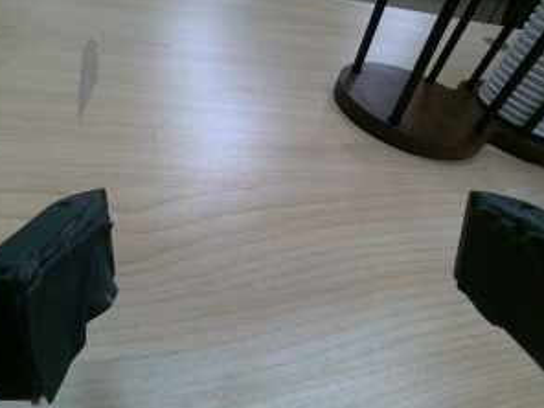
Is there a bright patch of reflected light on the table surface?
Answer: Yes, near the top middle
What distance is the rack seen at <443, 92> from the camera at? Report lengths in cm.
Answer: 30.4 cm
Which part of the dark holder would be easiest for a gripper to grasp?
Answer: One of its thin upright rods
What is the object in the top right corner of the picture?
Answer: It is a dark holder with a rounded base and thin upright rods, with a stack of white items in it.
